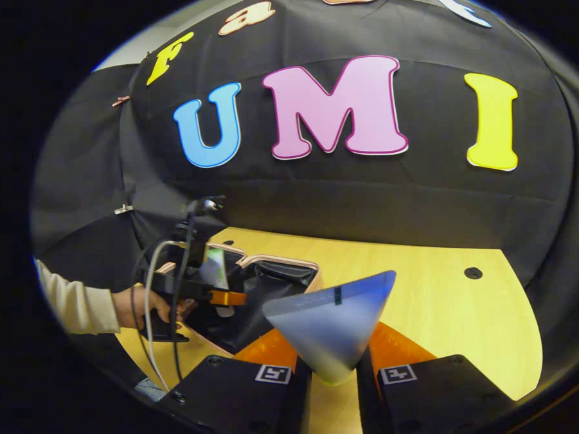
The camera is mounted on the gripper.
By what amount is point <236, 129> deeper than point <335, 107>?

Around 137 mm, I think.

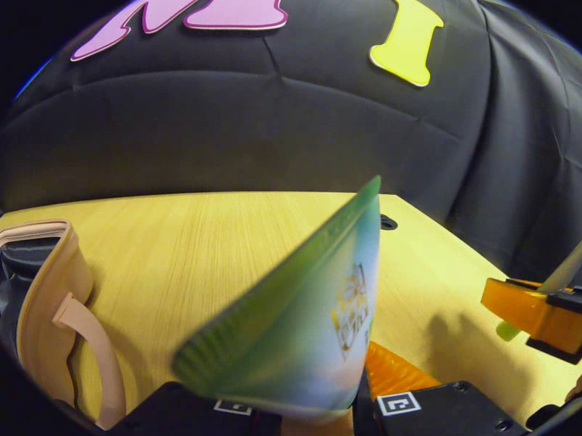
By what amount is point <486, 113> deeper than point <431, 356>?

Around 273 mm, I think.

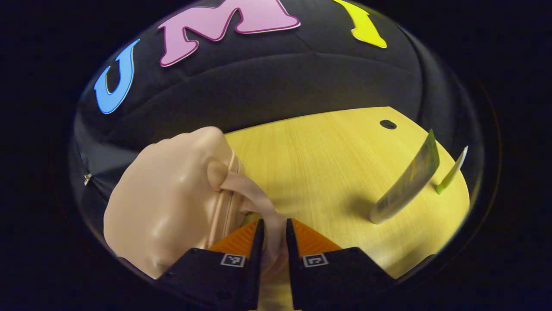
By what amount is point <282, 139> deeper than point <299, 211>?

Around 160 mm, I think.

